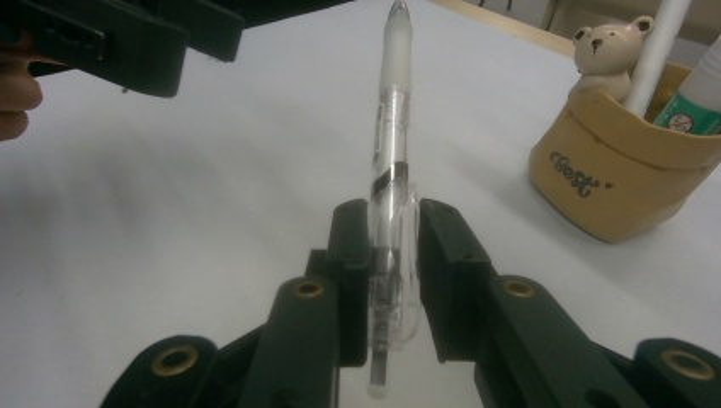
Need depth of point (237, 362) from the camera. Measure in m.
0.063 m.
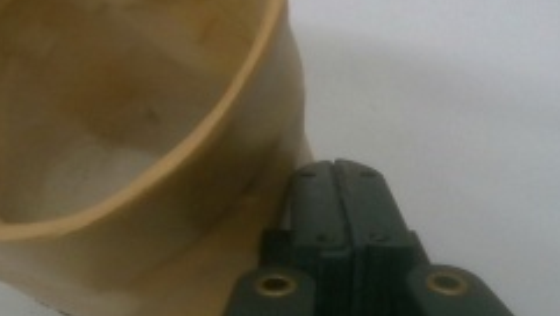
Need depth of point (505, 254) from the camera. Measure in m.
0.128 m.
